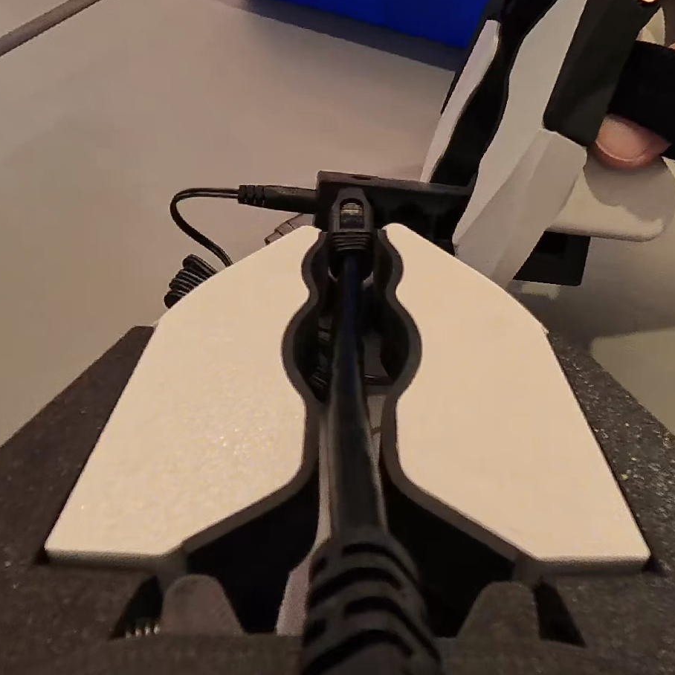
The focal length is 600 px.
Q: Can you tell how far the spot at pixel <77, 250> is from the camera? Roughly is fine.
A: 0.29 metres or so.
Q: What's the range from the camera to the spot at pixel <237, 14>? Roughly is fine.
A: Approximately 0.41 metres.
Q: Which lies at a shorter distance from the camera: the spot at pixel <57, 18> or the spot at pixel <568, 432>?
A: It looks like the spot at pixel <568, 432> is nearer.
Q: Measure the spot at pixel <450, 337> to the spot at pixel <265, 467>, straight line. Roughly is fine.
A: It's about 0.04 metres.
